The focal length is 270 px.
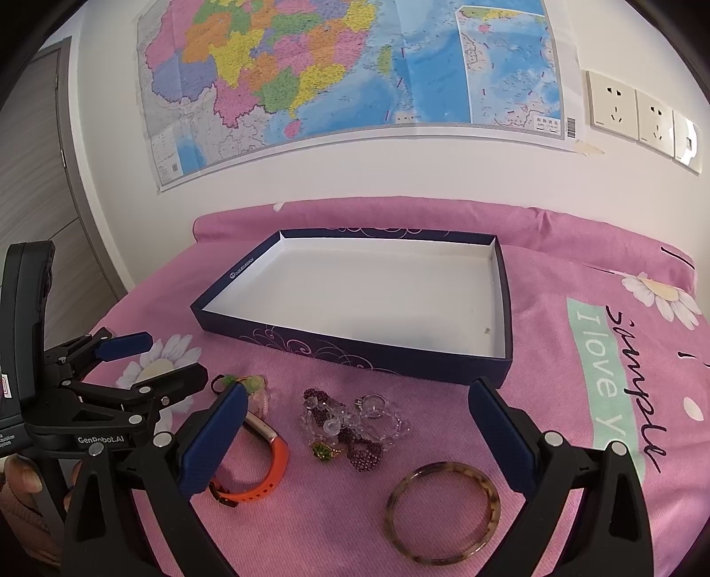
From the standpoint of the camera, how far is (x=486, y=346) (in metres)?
0.196

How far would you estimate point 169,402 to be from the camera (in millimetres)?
117

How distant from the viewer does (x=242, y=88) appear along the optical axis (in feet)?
1.114

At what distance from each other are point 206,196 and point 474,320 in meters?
0.619

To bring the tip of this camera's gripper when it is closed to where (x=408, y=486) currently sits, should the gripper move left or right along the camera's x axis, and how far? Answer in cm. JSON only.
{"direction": "right", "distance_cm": 2.8}

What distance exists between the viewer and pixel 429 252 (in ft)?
1.029

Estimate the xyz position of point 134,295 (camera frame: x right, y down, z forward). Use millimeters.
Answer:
(-412, -22, 378)

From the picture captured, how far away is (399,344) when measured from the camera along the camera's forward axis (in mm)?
214

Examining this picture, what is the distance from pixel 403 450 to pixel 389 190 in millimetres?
359

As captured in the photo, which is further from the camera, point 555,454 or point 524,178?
point 524,178

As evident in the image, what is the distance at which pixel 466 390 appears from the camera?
17.2cm

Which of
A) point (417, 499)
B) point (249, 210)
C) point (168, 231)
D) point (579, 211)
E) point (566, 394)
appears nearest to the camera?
point (417, 499)

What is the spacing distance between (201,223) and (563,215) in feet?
2.339

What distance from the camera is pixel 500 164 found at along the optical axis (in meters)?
0.296

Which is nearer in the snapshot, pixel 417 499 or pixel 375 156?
pixel 417 499

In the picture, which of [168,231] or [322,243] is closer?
[322,243]

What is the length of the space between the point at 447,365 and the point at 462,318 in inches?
2.90

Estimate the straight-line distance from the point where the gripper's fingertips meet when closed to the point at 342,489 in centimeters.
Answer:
6.9

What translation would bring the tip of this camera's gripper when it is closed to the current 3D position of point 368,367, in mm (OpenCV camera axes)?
(7, 8, 68)

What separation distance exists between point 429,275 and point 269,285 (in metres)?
0.187

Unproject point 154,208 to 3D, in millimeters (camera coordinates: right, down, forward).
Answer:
(-641, -312, 644)

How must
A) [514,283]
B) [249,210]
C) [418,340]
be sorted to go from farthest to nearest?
1. [249,210]
2. [514,283]
3. [418,340]

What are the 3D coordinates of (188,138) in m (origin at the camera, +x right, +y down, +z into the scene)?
(-0.384, -0.386, 0.443)

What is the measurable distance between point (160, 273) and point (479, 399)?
1.833ft

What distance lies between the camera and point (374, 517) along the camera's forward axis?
11.5 cm

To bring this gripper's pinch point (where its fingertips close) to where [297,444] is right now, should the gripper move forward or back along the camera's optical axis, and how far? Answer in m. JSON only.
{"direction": "forward", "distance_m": 0.029}

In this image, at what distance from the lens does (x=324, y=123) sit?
350mm
